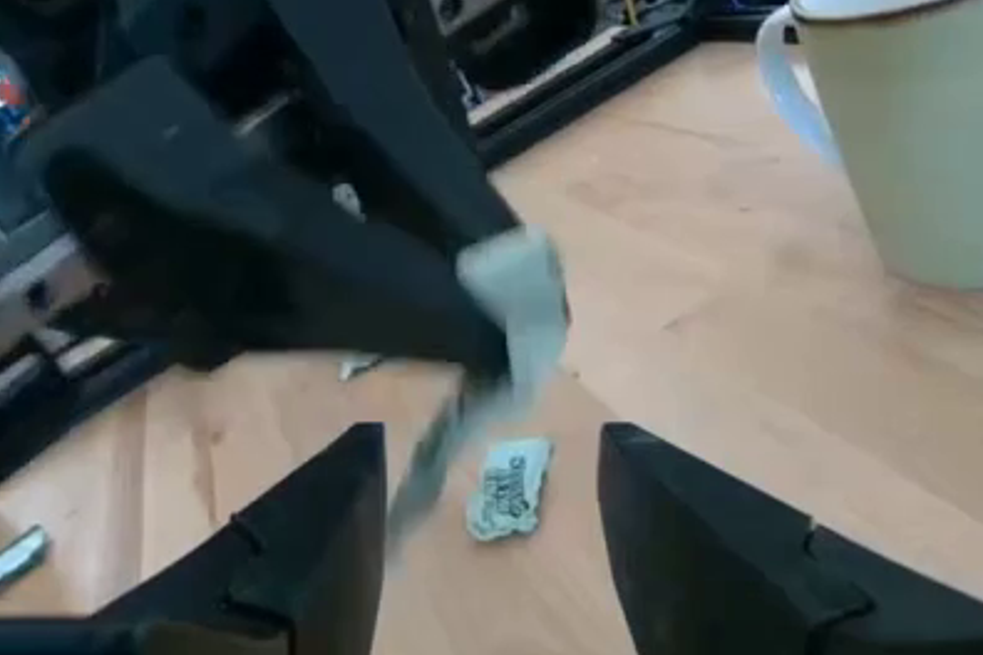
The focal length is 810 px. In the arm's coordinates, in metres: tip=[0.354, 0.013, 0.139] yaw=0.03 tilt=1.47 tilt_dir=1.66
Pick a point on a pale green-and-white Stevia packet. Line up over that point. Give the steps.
Pale green-and-white Stevia packet: pixel (512, 298)
Spot straight below the gripper: (486, 453)
Error right in the image: about 0.013 m
Error up in the image: about 0.003 m
Image right, in the arm's axes = (cos(yaw), sin(yaw)) = (cos(0.03), sin(0.03)) = (1.000, 0.030)
Image up, in the arm's axes = (-sin(yaw), cos(yaw)) = (-0.030, 1.000)
Move = error right * image right + error up * image up = 0.013 * (1.000, 0.030) + 0.003 * (-0.030, 1.000) = (0.013, 0.003) m
Target = tip + move = (0.354, 0.013) + (0.013, 0.003) = (0.367, 0.016) m
Distance to move = sqrt(0.013^2 + 0.003^2) = 0.013 m
Lined up already (within 0.02 m)? 0.013 < 0.02, so yes
